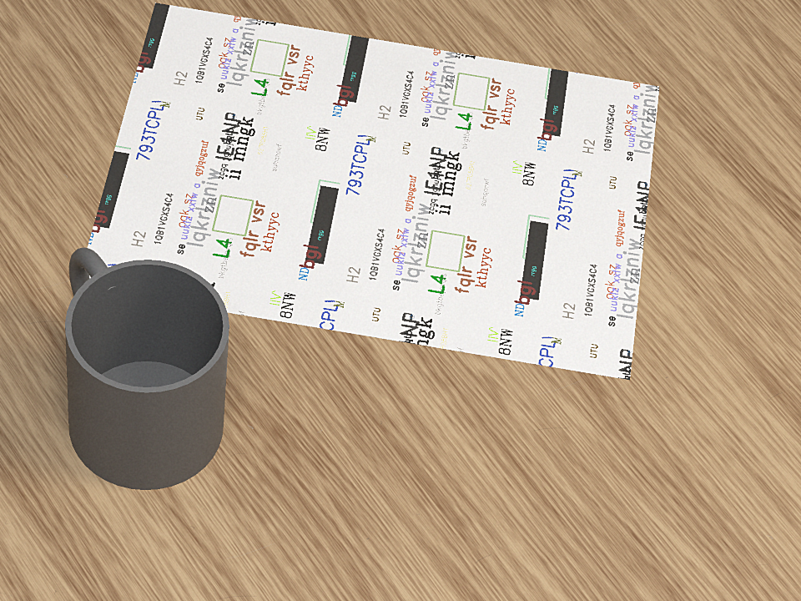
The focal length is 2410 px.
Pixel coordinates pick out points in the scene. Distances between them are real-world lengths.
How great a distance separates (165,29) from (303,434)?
286mm

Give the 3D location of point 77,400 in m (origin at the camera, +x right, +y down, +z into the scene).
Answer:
(-0.157, 0.049, 1.173)

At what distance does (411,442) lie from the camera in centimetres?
123.8

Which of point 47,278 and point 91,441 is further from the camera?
point 47,278

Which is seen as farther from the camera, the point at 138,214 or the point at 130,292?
the point at 138,214

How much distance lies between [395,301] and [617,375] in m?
0.125

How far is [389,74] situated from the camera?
1.385 meters

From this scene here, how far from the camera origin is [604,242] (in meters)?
1.327

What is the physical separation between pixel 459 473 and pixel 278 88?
272mm

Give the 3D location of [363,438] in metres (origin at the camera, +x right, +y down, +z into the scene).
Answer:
(-0.019, 0.071, 1.237)

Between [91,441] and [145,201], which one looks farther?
[145,201]

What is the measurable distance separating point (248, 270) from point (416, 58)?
0.184 metres

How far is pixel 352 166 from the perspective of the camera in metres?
1.343

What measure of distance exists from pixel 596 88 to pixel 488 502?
29.2cm

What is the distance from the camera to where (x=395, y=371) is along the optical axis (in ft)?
4.145

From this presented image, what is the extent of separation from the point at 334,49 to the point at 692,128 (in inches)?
8.31

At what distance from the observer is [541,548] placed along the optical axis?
1.208 meters

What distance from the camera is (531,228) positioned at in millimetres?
1328

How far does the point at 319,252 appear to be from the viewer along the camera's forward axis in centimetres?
130.5

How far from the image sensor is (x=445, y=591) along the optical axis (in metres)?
1.188

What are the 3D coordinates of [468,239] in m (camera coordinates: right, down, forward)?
(0.037, -0.034, 1.320)
